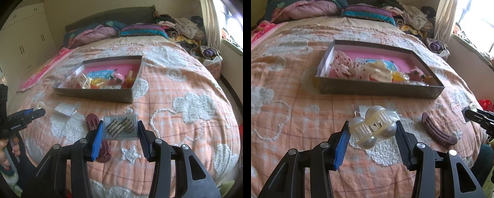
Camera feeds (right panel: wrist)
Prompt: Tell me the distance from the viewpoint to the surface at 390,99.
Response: 0.237 m.

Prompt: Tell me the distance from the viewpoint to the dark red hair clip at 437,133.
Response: 0.204 m.

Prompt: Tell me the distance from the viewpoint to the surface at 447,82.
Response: 0.364 m.

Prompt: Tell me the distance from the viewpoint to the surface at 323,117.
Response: 0.173 m.

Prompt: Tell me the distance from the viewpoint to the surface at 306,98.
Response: 0.190 m.

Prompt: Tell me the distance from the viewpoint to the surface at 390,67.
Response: 0.320 m.

